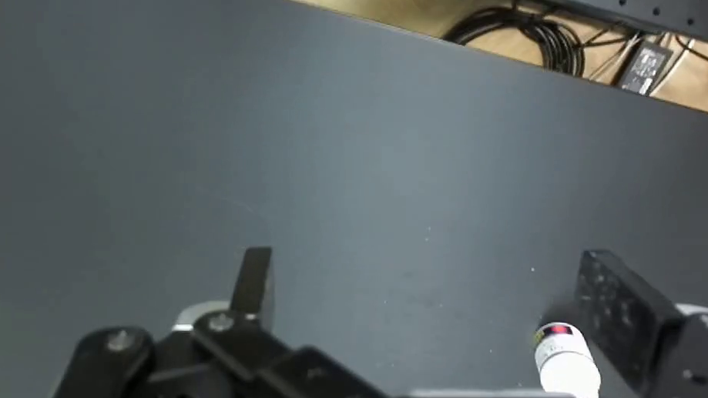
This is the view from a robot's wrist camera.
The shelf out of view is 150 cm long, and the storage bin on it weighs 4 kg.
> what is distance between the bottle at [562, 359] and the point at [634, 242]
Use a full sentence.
The real-world distance between the bottle at [562, 359] and the point at [634, 242] is approximately 14.7 centimeters.
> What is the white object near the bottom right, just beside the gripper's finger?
A small white bottle or container
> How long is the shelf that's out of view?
The shelf is 150 cm long.
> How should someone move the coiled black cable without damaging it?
Lift the whole coil gently and avoid tugging on or sharply bending the cable.
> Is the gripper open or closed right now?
It's open
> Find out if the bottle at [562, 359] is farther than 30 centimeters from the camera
Yes
